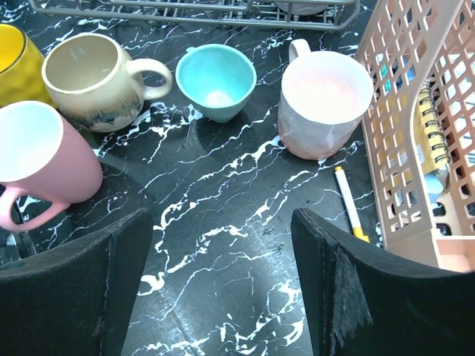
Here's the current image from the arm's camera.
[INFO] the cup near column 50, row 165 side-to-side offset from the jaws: left by 0.154 metres
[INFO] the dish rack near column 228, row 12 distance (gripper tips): 0.404 metres
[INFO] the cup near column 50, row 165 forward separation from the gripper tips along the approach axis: 0.092 metres
